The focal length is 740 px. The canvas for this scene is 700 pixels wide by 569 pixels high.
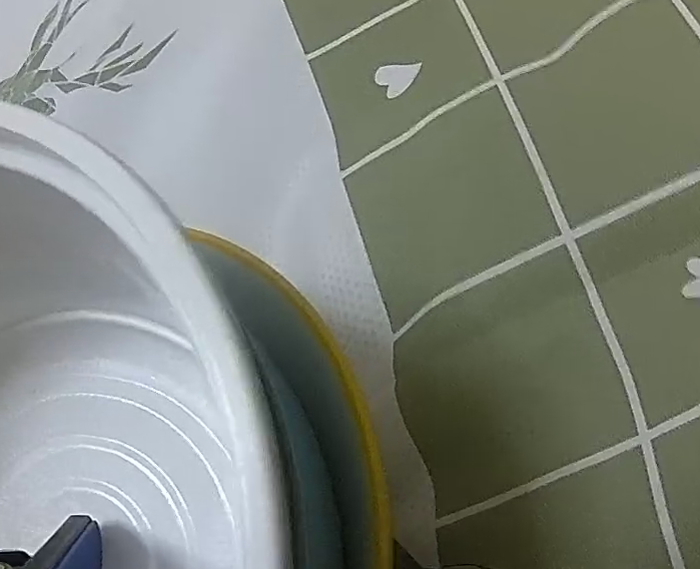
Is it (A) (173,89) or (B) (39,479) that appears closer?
(B) (39,479)

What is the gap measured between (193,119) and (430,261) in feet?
0.353

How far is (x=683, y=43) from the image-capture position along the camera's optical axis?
0.157m

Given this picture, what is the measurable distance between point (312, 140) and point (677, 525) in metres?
0.140

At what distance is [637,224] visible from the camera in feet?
0.492

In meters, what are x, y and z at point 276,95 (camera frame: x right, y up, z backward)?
(-0.021, 0.058, -0.225)

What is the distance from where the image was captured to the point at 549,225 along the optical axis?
162 mm

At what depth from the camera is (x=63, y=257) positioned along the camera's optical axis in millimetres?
125

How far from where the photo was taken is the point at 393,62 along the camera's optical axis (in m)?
0.206

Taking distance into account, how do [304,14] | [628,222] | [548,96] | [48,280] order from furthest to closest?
[304,14], [548,96], [628,222], [48,280]

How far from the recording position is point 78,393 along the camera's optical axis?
14.2 cm

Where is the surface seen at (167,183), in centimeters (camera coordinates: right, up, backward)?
(-5.8, 3.3, -23.6)

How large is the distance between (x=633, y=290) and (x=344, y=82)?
0.106 metres

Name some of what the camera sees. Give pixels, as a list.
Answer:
- plates (328, 443)

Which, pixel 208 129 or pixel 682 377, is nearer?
pixel 682 377

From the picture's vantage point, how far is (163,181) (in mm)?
238

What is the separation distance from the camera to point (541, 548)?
13.6cm
